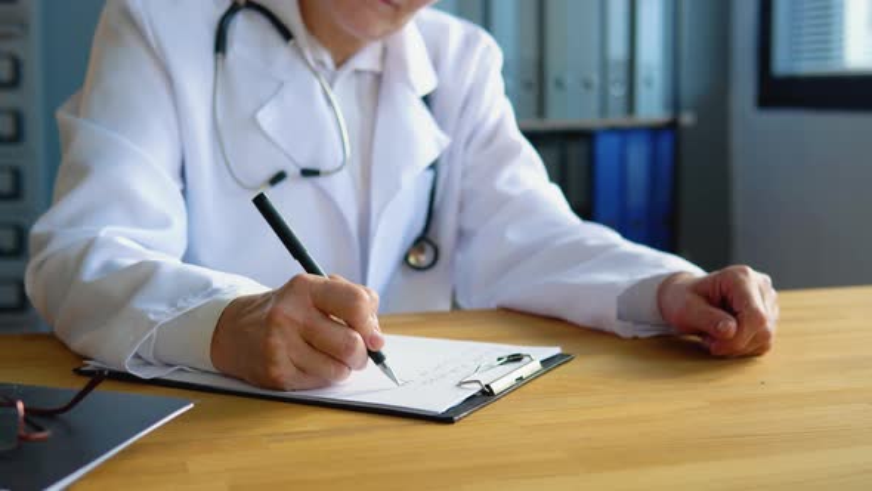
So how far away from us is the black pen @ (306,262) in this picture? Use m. roughly 1.029m
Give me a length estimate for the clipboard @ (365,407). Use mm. roughly 287mm
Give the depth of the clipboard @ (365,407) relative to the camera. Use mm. roughly 946mm
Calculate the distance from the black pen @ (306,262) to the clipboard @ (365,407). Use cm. roughly 12.4cm
